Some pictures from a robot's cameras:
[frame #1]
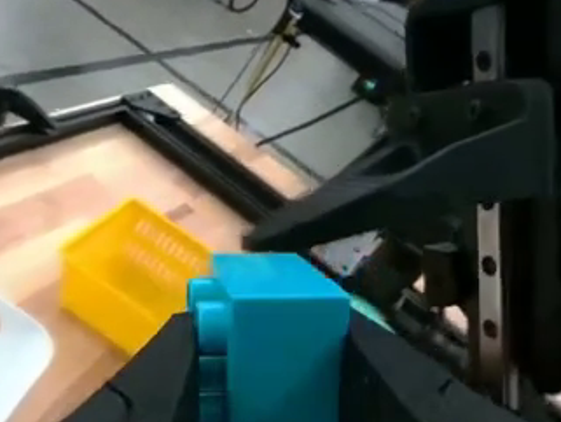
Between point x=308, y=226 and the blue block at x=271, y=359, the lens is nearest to the blue block at x=271, y=359.
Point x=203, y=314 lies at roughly 4 in from the camera.
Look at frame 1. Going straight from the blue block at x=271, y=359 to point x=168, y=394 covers 1 in.
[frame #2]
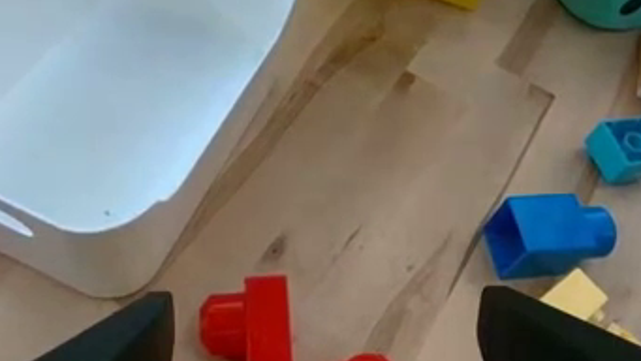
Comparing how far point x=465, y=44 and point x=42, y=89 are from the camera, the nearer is point x=42, y=89.
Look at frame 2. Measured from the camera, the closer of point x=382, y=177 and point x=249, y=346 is point x=249, y=346.
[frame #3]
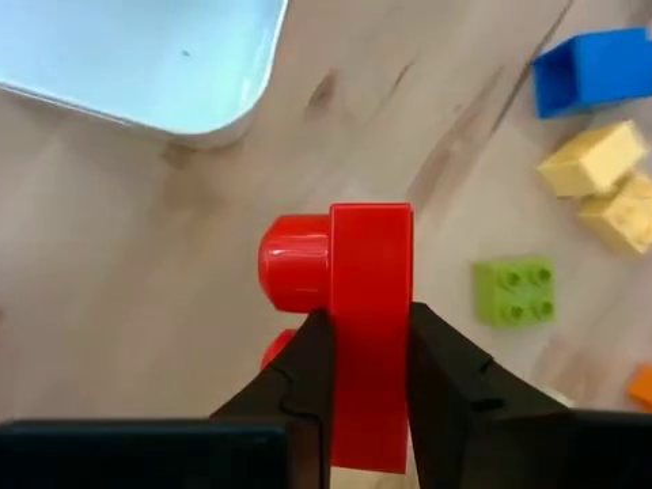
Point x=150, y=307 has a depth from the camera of 8 in.
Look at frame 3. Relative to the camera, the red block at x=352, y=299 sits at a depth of 4 in.
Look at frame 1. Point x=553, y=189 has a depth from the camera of 6 in.
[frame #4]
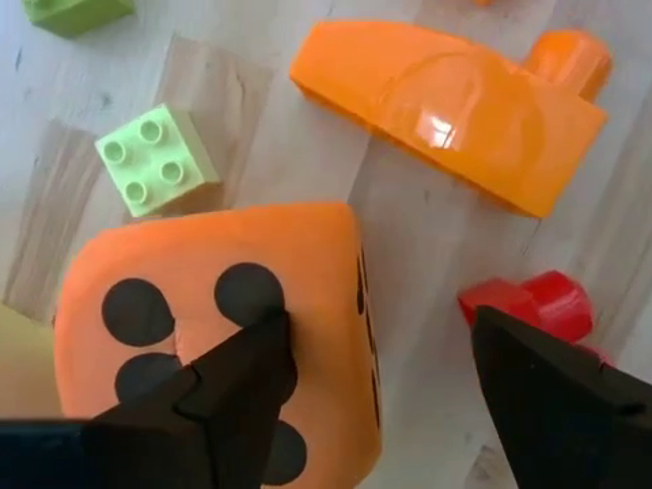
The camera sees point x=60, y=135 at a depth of 7 in.
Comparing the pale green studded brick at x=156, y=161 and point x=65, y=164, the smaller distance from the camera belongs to the pale green studded brick at x=156, y=161.
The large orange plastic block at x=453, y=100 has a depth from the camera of 5 in.
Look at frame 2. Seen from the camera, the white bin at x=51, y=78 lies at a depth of 13 in.
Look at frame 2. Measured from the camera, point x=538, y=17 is 17 in away.
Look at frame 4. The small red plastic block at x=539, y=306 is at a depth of 6 in.
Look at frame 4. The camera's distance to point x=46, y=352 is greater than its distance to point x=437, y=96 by 2 in.
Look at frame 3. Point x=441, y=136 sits 9 in from the camera.
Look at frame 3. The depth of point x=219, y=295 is 8 in.
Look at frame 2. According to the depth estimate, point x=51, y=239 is 9 in from the camera.
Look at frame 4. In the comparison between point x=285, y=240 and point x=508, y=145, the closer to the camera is point x=285, y=240.
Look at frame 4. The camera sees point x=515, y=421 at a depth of 3 in.
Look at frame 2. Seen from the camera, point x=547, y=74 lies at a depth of 16 in.
